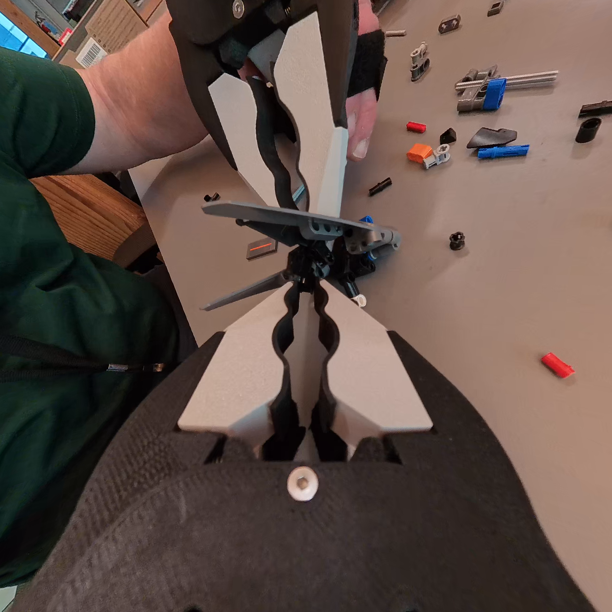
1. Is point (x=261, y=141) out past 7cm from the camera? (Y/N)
Y
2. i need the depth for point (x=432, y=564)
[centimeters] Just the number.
4.0
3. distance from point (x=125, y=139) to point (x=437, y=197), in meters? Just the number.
0.366
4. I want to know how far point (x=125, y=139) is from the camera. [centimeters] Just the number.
31.5
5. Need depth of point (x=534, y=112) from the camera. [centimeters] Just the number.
15.2
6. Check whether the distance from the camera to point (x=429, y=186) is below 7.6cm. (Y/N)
N
